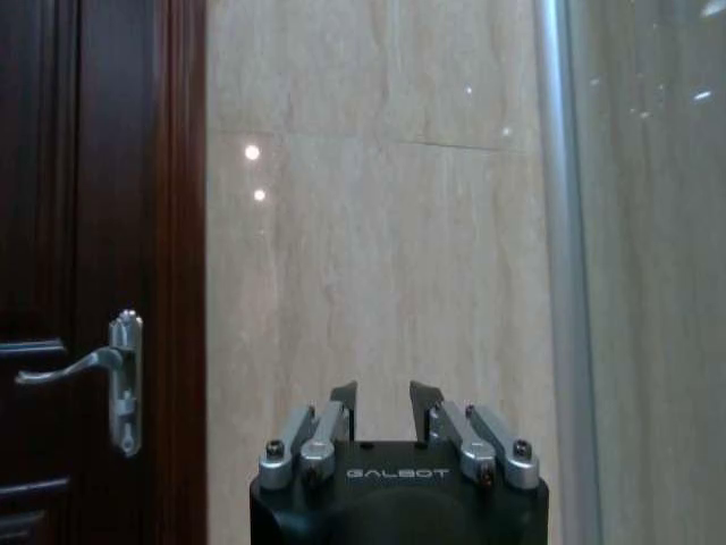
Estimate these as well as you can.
Less than 0.97 meters from the camera: is that where the spot at column 123, row 310 is? Answer yes or no.
yes
Depth reading at the spot at column 15, row 410? Answer in a sentence.
The depth at the spot at column 15, row 410 is 0.470 meters.
Tell me which of the spot at column 157, row 252 and the spot at column 570, row 210 sits nearer to the lens. Answer in a sentence.
Of the spot at column 157, row 252 and the spot at column 570, row 210, the camera is closer to the spot at column 157, row 252.
Is the spot at column 450, row 291 more than 1 meter from where the picture was taken? Answer yes or no.
no
distance from camera to the spot at column 412, row 246? Answer in a sentence.
Looking through the camera, the spot at column 412, row 246 is about 0.521 meters away.
